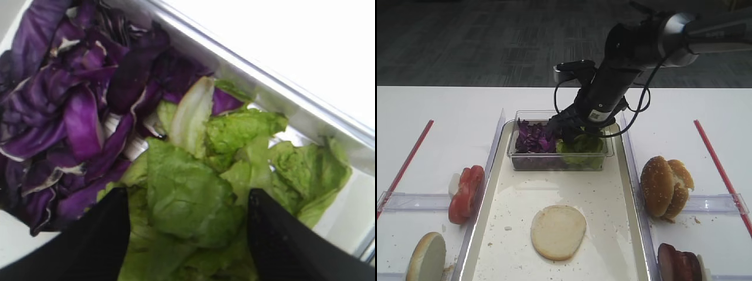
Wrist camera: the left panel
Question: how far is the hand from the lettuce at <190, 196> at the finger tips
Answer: around 0.006 m

